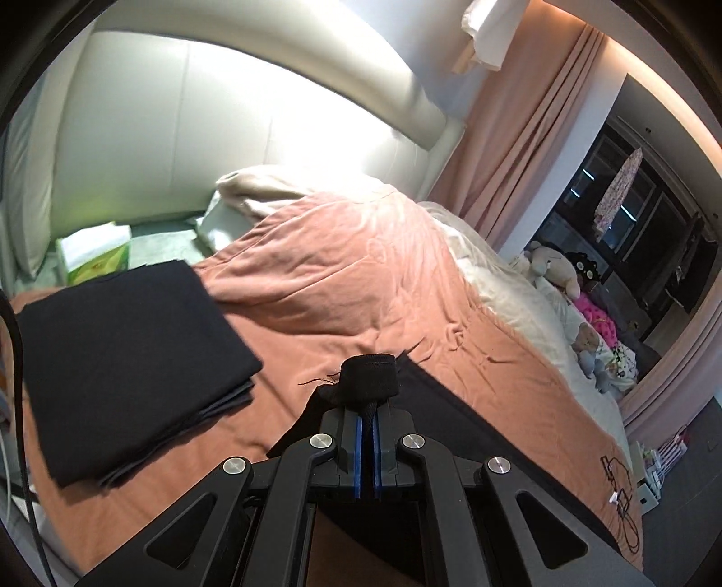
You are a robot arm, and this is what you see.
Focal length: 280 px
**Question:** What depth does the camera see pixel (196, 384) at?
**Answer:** I'd estimate 243 mm.

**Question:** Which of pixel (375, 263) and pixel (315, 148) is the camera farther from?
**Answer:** Pixel (315, 148) is further away.

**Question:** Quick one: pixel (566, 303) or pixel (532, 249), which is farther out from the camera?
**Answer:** That would be pixel (532, 249).

